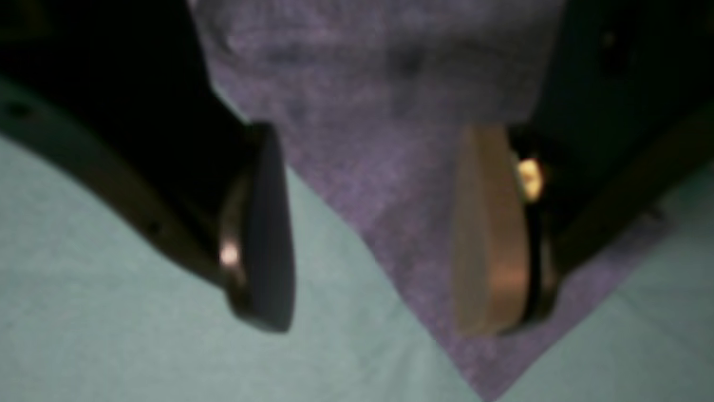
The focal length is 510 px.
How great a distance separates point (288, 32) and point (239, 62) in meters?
0.026

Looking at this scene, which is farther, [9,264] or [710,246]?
[710,246]

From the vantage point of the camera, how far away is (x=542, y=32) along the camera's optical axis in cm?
27.0

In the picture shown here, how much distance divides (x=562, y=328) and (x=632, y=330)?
2.02 inches

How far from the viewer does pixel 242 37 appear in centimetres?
23.0

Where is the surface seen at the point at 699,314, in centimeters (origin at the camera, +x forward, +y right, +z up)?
(29.5, 20.6, -6.8)

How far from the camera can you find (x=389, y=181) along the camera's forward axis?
9.61 inches

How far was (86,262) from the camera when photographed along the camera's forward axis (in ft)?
0.691

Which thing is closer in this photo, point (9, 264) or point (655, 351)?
point (9, 264)

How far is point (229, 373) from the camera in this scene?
221 mm

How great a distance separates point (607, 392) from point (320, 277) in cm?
18.1

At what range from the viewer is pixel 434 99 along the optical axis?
0.254 meters

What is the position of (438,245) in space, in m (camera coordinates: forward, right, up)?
(0.249, 0.040, -0.022)

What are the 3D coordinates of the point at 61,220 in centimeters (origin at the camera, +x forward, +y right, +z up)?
(20.9, -11.8, -0.8)

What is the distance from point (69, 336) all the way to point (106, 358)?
0.016 m

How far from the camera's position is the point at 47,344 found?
20.5 centimetres

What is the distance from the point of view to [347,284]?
0.780ft

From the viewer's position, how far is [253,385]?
8.81 inches

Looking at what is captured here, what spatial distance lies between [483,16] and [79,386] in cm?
25.1
